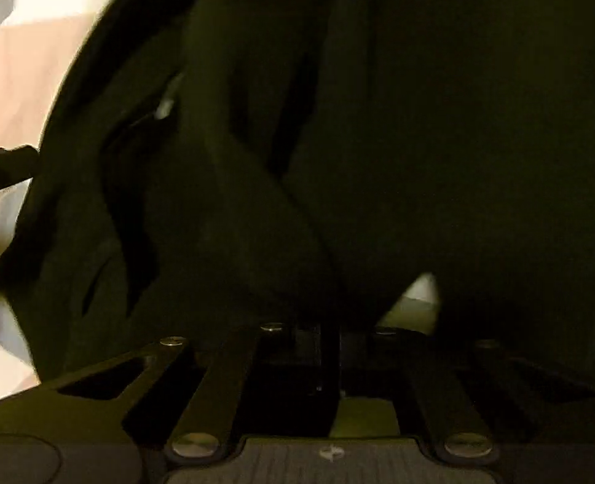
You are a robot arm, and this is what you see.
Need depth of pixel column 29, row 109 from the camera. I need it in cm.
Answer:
26.0 cm
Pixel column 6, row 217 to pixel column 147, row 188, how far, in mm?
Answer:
154 mm
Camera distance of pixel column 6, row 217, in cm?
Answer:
27.6 cm
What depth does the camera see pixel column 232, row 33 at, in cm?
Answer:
14.5 cm
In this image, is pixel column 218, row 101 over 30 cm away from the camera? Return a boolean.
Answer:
false
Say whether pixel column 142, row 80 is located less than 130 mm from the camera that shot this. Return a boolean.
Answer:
false
